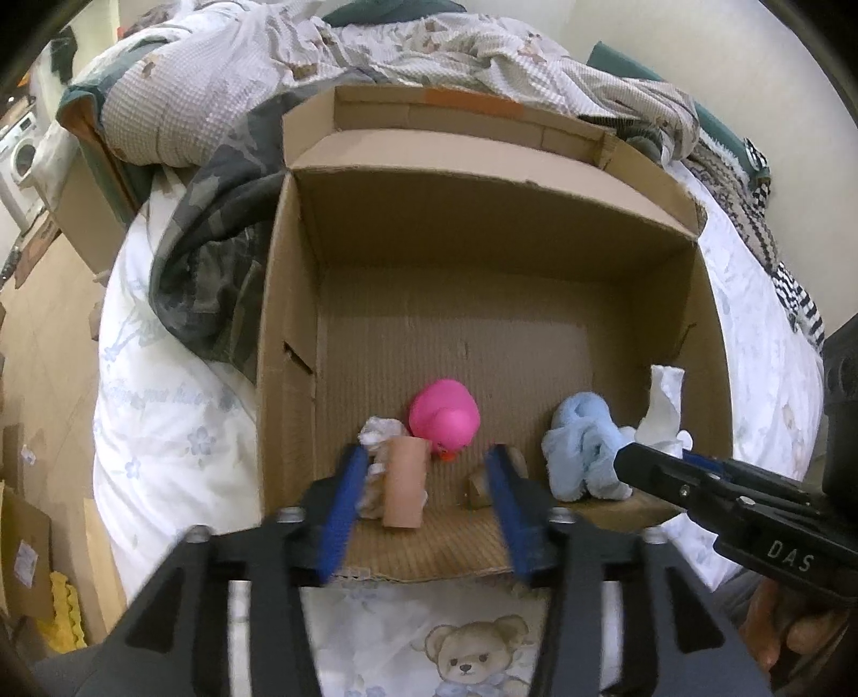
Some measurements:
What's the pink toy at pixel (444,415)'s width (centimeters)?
Roughly 4.4 cm.
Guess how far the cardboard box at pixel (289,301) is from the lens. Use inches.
The cardboard box at pixel (289,301) sits about 5.9 in away.
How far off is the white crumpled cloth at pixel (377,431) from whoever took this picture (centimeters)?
About 19.1 cm from the camera.
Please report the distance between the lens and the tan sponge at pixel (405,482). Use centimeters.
That's 17.0 cm.
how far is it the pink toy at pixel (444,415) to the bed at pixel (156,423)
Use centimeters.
21.7 cm
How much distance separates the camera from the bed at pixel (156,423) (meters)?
Somewhere near 0.188 m.
